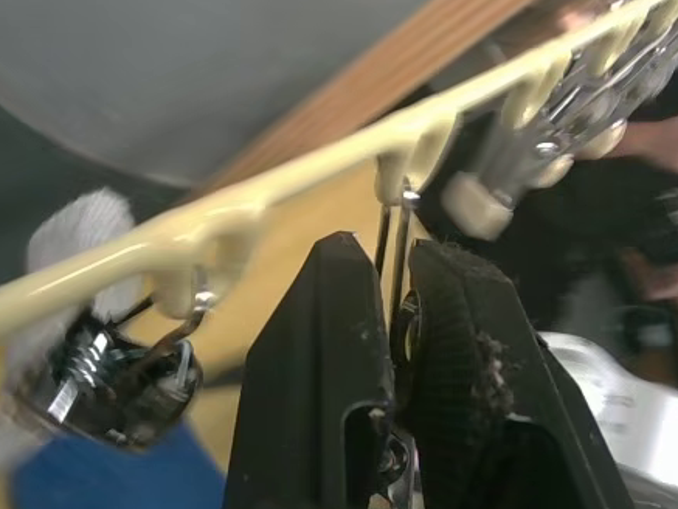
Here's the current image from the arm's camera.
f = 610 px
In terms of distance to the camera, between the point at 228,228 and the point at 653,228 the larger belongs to the point at 653,228.
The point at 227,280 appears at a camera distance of 3.2 in.
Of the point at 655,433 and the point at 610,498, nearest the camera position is the point at 610,498.
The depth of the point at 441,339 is 3.0 in.
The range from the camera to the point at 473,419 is 2.6 in.
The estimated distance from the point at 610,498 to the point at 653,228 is 40.8 in.
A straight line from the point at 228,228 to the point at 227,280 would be 0.3 in long.
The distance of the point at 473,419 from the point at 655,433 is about 9.8 in.
